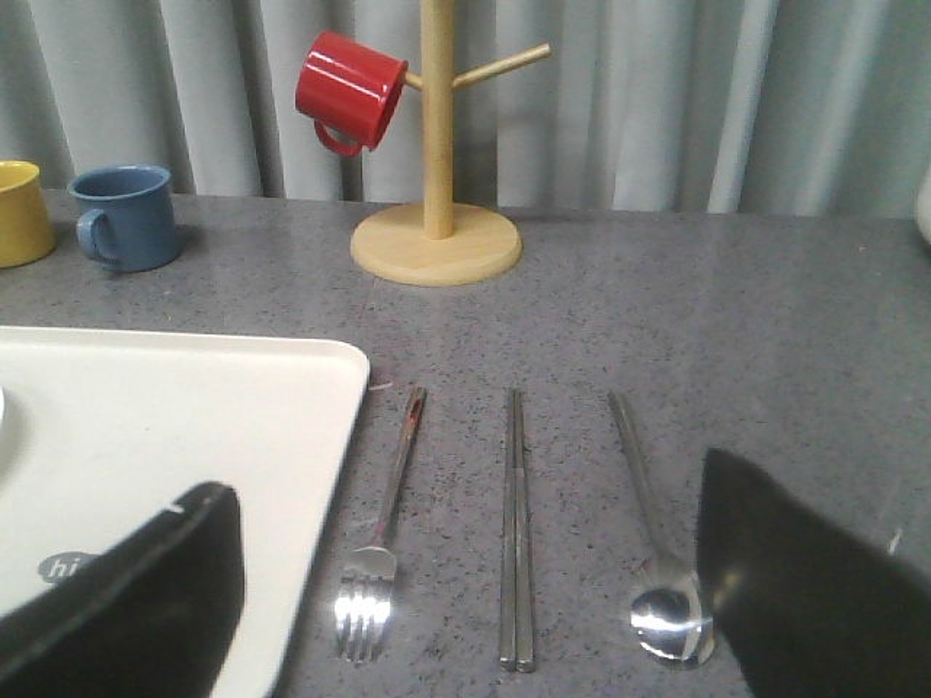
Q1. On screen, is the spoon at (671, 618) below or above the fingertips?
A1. below

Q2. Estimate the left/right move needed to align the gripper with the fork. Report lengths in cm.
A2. 4.8 left

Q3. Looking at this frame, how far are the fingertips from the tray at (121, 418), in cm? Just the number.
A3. 37.2

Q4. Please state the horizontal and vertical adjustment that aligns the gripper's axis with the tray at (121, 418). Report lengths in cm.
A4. 20.6 left, 12.7 down

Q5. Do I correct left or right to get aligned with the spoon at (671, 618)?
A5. right

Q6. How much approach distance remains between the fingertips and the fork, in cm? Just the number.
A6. 17.3

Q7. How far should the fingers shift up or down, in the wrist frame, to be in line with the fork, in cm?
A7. 15.4 down

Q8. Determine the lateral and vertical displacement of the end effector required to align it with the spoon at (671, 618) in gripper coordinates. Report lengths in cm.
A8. 8.8 right, 15.8 down

